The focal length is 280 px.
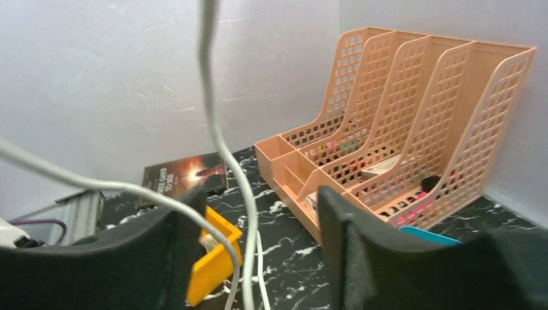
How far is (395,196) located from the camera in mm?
543

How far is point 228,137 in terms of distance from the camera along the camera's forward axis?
2.600 ft

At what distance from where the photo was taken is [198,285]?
1.334ft

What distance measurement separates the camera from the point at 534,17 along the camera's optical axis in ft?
1.33

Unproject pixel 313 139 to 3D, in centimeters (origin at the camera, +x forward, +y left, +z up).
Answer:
(69.8, -9.7, 4.5)

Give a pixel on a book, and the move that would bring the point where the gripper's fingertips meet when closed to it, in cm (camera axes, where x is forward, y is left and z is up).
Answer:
(187, 173), offset (55.1, 20.9, -2.1)

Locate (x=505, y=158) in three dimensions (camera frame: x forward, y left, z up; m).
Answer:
(0.494, -0.411, -0.001)

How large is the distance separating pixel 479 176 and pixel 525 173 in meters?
0.07

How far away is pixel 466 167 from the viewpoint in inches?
17.84

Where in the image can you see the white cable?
(220, 142)

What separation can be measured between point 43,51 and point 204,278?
0.54 meters

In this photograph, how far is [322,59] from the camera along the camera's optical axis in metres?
0.80

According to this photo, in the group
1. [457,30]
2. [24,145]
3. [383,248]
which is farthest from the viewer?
[24,145]

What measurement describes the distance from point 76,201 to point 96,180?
2.91 inches

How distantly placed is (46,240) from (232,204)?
0.41 metres

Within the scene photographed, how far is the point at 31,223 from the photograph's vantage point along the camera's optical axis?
2.101 ft

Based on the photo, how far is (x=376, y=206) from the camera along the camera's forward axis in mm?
527

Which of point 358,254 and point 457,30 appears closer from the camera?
point 358,254

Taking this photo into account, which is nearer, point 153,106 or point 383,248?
point 383,248
